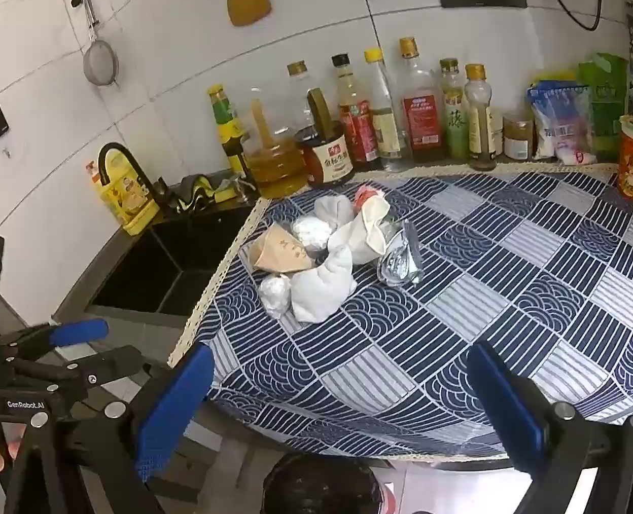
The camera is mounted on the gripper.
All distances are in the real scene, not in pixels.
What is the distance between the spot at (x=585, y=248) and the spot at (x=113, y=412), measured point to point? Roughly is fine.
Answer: ~0.49m
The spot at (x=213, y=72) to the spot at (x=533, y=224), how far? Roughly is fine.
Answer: Around 0.71m, point to point.
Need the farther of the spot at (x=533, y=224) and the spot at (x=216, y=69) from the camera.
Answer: The spot at (x=216, y=69) is deeper.
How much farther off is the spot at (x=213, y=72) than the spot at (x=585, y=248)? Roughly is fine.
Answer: It's 0.29m deeper.
